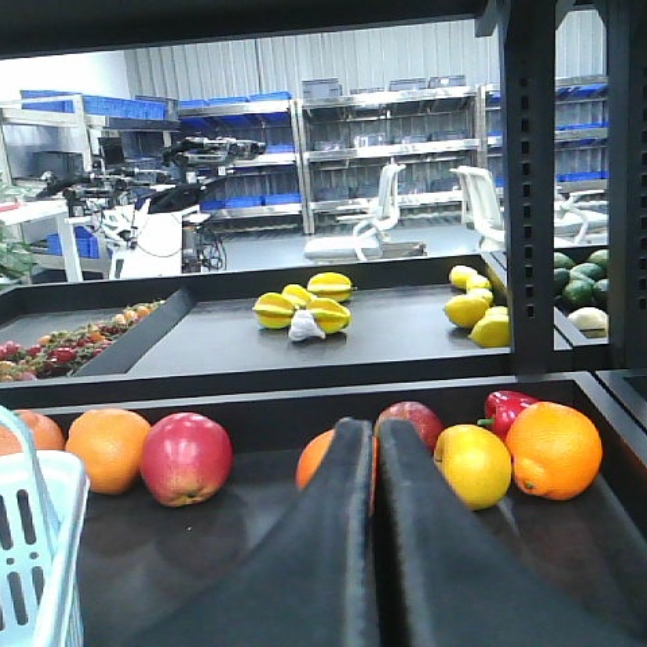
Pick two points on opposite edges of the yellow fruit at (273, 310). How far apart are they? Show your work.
True span ~ 7.1 cm
Edge pixels: (265, 327), (281, 295)
Span in the image = sqrt((281 - 265)**2 + (327 - 295)**2) = 36 px
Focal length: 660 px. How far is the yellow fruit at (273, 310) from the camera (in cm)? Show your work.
Depth = focal length * true span / span in the image = 660 * 7.1 / 36 = 130.2 cm
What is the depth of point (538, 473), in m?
0.651
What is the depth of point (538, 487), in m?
0.655
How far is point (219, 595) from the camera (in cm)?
6.6
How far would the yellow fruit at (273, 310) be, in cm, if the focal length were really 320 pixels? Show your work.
Depth = focal length * true span / span in the image = 320 * 7.1 / 36 = 63.1 cm
